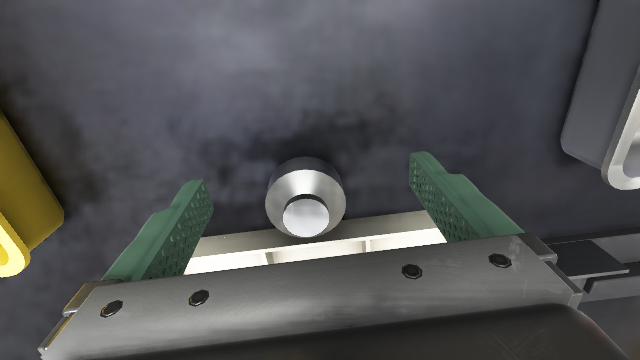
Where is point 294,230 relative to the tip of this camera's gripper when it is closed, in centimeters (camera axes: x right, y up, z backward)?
(-1.0, -3.0, -1.8)

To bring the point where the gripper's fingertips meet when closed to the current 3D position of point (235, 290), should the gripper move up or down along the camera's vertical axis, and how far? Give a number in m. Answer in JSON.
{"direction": "down", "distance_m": 0.025}

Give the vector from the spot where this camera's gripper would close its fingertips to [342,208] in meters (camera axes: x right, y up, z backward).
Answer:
(0.021, -0.018, -0.028)

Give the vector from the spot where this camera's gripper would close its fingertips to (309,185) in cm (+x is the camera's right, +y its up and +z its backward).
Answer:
(0.0, -0.2, -1.4)

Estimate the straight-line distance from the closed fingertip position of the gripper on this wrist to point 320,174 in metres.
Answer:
0.018

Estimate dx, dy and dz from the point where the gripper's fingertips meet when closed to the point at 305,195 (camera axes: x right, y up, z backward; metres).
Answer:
(-0.003, -0.008, -0.011)

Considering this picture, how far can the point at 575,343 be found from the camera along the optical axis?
0.050 meters

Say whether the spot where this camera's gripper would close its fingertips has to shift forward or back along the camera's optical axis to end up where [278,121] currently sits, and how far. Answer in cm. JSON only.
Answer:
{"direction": "forward", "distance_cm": 2.1}

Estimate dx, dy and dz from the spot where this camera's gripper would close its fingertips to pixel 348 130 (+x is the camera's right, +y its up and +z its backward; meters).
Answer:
(0.024, 0.033, -0.026)

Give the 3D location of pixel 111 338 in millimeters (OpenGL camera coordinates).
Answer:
(-44, -34, -63)

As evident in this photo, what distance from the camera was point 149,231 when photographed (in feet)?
0.391

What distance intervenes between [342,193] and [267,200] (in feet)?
0.156

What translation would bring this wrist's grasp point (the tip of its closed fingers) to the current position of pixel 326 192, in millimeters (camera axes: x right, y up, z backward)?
(10, -7, -17)

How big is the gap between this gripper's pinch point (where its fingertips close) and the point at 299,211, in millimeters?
22

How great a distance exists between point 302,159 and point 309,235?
0.160ft

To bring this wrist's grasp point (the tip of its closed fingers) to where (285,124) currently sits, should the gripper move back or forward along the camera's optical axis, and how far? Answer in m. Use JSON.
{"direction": "forward", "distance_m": 0.022}

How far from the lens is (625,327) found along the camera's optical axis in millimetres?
304

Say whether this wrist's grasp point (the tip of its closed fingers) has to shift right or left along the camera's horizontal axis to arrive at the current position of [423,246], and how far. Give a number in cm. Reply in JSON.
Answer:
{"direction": "right", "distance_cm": 3.3}

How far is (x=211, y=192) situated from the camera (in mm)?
205

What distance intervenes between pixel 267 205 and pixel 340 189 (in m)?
0.047
